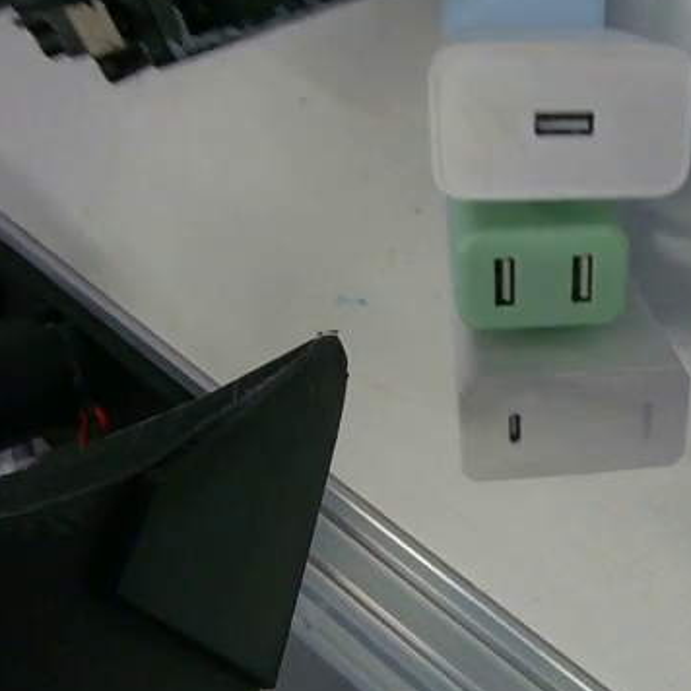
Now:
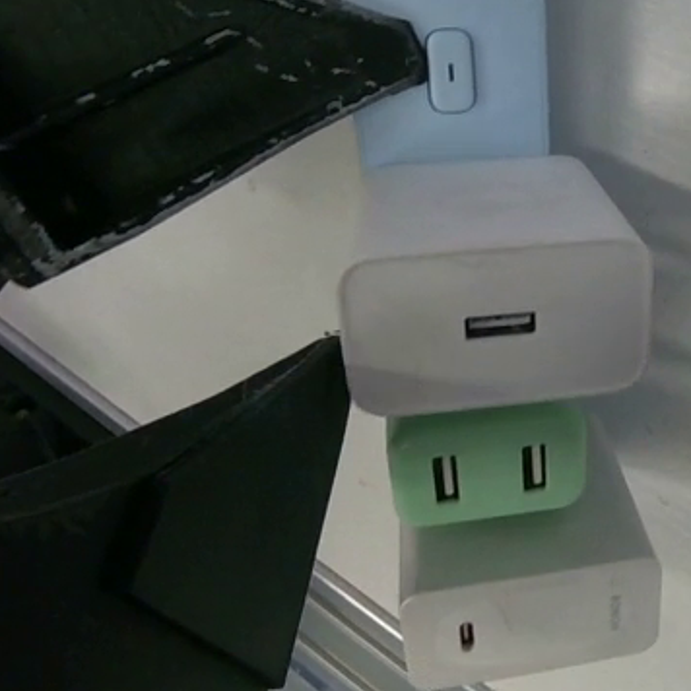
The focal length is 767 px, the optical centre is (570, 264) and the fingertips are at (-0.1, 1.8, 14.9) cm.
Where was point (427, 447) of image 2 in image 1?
[491, 246]
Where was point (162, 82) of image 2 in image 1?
out of view
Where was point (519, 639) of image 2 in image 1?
[559, 440]
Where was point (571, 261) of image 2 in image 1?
[629, 67]
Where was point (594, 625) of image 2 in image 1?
[628, 432]
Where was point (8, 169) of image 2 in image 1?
out of view
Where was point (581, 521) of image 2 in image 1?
[618, 340]
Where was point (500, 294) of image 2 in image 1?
[565, 92]
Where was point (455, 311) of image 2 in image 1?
[526, 103]
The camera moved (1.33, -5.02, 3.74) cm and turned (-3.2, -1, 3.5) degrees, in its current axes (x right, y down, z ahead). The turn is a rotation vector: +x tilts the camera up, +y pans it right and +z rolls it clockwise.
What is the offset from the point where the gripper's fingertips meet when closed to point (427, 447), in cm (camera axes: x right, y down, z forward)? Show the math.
Same point in image 1: (491, 246)
Lens distortion: small
With the camera's turn undone = (491, 246) rotated by (3.2, 1, -3.5) degrees = (502, 208)
Disparity in y = 208 - 447 = -239 px
Pixels from centre = 208 - 264 = -56 px
Depth = (focal length * move down - pixels from centre * move ahead) / disparity = (767 * (-5.02) - (-56) * 3.74) / (-239) = (-3850.34 - (-209.44)) / (-239) = -3640.9 / (-239) = 15.2 cm
Right of the camera = (x - centre x) * depth / focal length = (427 - 570) * 15.2 / 767 = -2.8 cm
Down from the camera = (y - centre y) * depth / focal length = (447 - 264) * 15.2 / 767 = 3.6 cm
From the fingertips = (right, down, depth) - fingertips = (-2.8, 3.6, 15.2) - (-0.1, 1.8, 14.9) = (-2.7, 1.8, 0.3) cm
Would the fingertips close on that exact spot? maybe
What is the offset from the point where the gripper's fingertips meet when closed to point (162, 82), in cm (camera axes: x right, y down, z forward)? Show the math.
Same point in image 1: out of view, so can't triangulate
Depth by eye: about 14.3 cm
Right of the camera = (x - centre x) * depth / focal length = (162 - 570) * 14.3 / 767 = -7.6 cm
Down from the camera = (y - centre y) * depth / focal length = (82 - 264) * 14.3 / 767 = -3.4 cm
From the fingertips = (right, down, depth) - fingertips = (-7.6, -3.4, 14.3) - (-0.1, 1.8, 14.9) = (-7.5, -5.2, -0.6) cm
Would the fingertips close on that exact spot? no
